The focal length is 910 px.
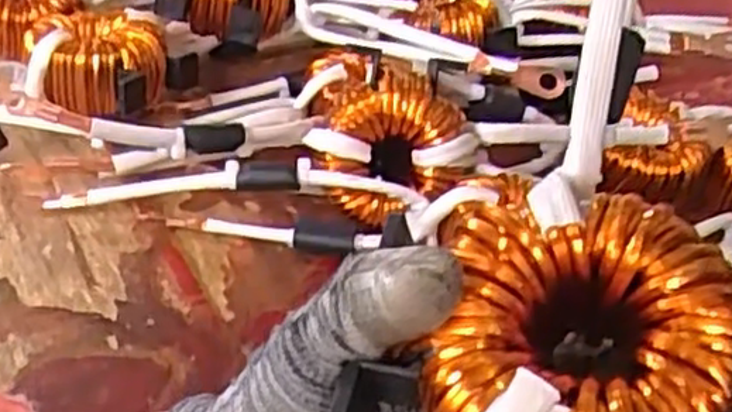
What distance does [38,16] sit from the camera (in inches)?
21.10

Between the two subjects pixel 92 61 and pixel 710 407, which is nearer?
pixel 710 407

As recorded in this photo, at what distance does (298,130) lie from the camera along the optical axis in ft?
1.460

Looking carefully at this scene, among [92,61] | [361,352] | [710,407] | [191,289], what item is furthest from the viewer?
[92,61]

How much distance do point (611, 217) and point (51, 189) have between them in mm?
337

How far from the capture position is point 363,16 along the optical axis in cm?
53.0

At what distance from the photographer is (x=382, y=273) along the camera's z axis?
0.674 ft

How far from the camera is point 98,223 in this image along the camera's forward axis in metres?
0.461

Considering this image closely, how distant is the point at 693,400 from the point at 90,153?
35.8 cm

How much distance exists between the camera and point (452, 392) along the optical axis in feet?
0.678

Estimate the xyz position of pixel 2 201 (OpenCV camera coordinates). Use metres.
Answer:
(-0.187, -0.003, 0.460)

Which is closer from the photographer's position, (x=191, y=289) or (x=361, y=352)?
(x=361, y=352)

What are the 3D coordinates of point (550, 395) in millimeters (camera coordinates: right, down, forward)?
(38, 40, 193)

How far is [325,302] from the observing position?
0.219 metres

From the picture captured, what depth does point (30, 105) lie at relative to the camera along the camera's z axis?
405mm

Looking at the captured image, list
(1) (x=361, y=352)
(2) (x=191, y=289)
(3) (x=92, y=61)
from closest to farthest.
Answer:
(1) (x=361, y=352), (2) (x=191, y=289), (3) (x=92, y=61)

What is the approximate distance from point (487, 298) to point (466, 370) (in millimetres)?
18

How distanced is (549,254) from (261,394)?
0.265ft

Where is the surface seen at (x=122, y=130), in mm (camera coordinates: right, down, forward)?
(-111, -34, 407)

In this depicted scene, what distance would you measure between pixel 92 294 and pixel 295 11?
0.689 ft

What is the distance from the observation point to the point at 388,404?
240mm

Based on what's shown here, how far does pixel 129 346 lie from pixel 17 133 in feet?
0.512
